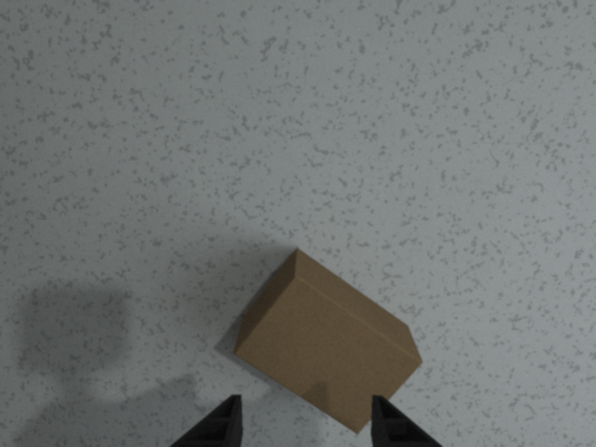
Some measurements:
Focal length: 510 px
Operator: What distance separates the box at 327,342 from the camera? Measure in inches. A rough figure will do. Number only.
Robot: 9
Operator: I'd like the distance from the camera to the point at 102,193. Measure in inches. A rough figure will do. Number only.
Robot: 9
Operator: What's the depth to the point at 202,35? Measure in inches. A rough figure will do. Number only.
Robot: 9
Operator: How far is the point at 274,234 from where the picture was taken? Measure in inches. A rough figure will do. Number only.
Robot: 10
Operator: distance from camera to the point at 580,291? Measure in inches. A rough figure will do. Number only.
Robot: 10
